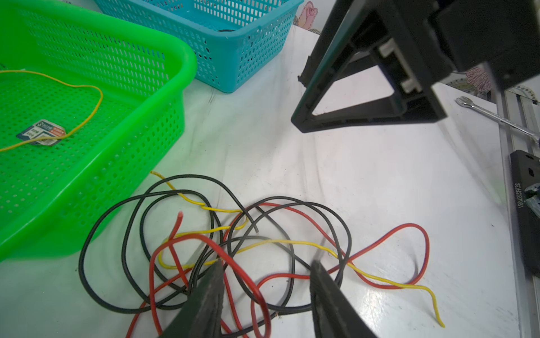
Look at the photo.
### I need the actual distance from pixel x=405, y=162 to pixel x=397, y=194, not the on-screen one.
Just about 6.0 cm.

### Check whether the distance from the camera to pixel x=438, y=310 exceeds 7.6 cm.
yes

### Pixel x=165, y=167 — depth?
Its depth is about 23.9 cm.

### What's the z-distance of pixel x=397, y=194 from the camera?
About 25.0 cm from the camera.

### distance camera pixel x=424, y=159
Close to 28.8 cm.

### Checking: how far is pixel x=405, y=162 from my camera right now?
Somewhere near 28.1 cm.

